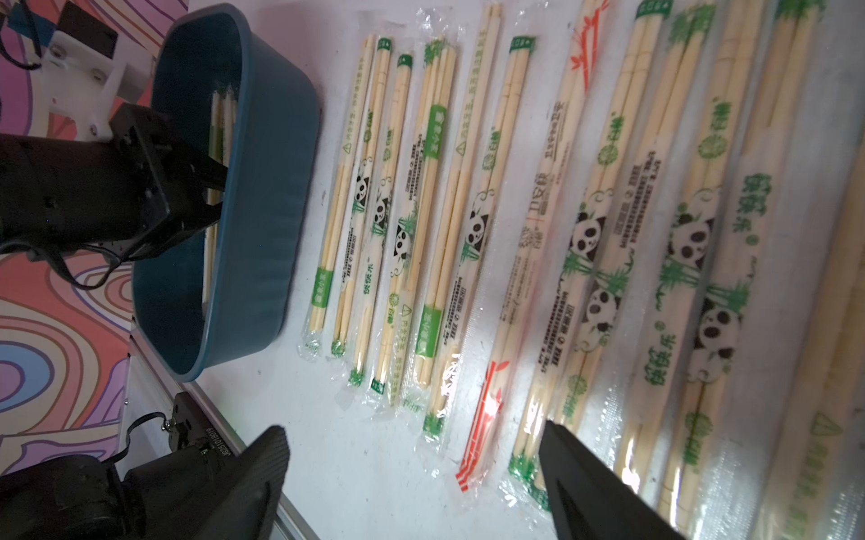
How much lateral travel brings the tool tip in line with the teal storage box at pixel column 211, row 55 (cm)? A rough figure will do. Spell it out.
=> Eighteen centimetres to the left.
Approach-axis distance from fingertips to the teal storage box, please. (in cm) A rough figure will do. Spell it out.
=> Twenty-four centimetres.
